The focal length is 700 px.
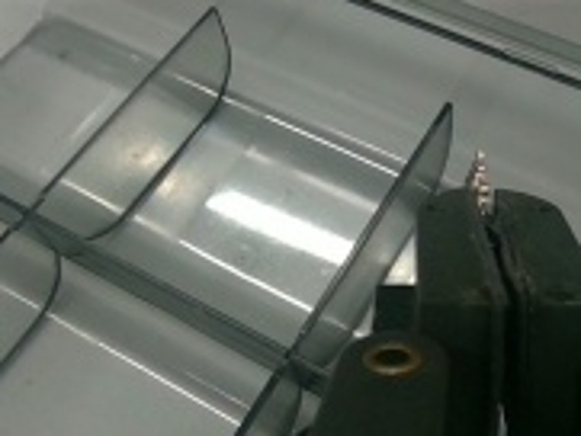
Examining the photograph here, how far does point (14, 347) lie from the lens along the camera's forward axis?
0.514ft

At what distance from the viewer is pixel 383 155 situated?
166 millimetres

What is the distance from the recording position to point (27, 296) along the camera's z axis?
156mm

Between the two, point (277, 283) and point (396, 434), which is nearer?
point (396, 434)

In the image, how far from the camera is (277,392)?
0.125m

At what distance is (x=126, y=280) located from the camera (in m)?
0.154

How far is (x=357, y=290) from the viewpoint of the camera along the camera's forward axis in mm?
137

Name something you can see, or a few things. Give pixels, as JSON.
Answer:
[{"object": "clear compartment box", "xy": [65, 126]}, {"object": "tiny metal screw", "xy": [483, 171]}]

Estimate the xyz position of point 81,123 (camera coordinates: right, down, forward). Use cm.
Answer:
(-5.1, -2.4, 18.6)

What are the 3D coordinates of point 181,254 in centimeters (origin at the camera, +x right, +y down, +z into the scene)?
(-2.3, 0.8, 16.1)

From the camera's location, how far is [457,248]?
3.51 inches

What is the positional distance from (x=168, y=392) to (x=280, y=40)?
95 mm

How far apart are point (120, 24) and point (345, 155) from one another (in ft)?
0.250

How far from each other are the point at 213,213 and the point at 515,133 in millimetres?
74

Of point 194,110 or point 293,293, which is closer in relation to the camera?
point 293,293

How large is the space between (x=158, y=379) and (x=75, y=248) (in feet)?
0.103

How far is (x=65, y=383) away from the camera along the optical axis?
15.1 cm

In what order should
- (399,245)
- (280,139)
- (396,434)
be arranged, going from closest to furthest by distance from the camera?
(396,434)
(399,245)
(280,139)
